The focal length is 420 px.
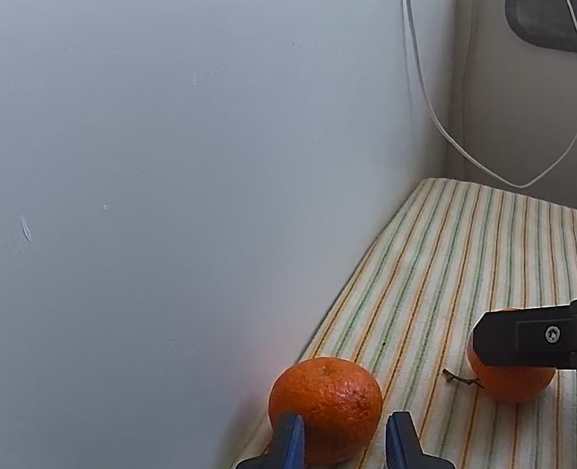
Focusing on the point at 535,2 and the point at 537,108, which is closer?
the point at 535,2

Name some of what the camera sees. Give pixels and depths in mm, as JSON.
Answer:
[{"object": "white wall", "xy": [80, 170], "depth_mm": 70}, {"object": "striped cloth", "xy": [524, 287], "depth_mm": 196}]

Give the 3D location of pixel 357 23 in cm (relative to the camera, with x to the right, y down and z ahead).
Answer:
(2.6, -9.2, 16.3)

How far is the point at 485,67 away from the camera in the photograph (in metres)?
0.374

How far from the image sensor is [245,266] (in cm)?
12.7

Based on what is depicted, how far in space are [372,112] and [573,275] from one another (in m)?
0.145

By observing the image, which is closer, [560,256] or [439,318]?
[439,318]

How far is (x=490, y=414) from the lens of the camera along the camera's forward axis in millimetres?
136

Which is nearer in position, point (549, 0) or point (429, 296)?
point (429, 296)

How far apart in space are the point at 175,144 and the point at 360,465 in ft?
0.379

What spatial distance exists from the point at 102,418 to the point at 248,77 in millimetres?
92

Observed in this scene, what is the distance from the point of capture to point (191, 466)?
112mm

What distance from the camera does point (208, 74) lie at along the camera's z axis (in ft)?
0.312

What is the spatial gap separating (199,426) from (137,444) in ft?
0.089

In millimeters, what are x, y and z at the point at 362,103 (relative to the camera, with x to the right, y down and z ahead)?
(32, -61, 186)

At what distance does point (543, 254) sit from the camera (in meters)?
0.218

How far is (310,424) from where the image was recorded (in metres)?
0.113

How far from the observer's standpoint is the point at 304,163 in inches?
5.88
